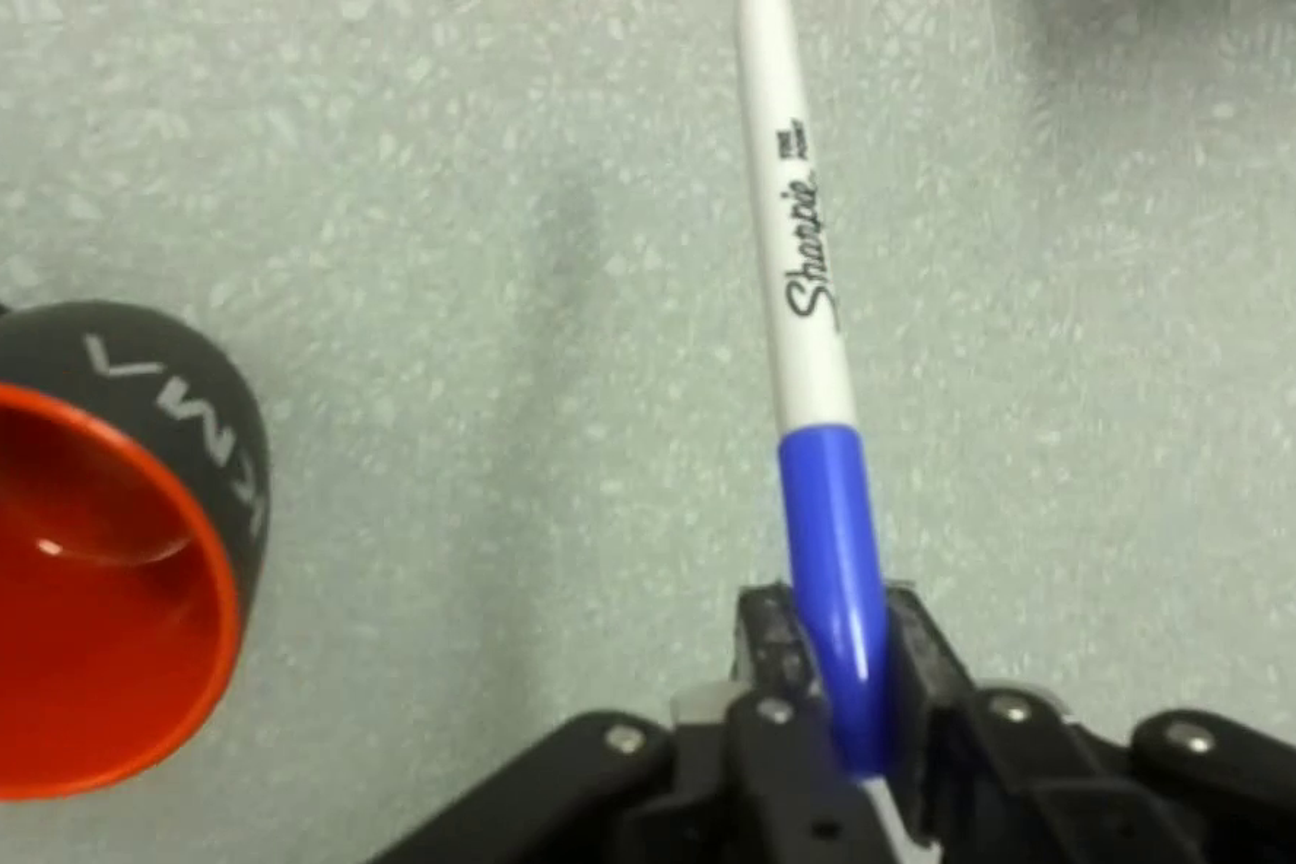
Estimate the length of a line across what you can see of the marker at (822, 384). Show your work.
True span ≈ 1.2 cm
Edge pixels: (774, 392), (850, 380)
Span in pixels = √((850 − 774)² + (392 − 380)²) = 77 px
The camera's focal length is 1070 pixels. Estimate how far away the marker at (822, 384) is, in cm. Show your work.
Depth = focal length × true span / span in pixels = 1070 × 1.2 / 77 = 16.7 cm
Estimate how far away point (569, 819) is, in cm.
10.6
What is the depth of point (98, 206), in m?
0.249
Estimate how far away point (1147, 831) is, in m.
0.097
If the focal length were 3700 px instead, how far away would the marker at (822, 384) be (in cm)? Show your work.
Depth = focal length × true span / span in pixels = 3700 × 1.2 / 77 = 57.7 cm
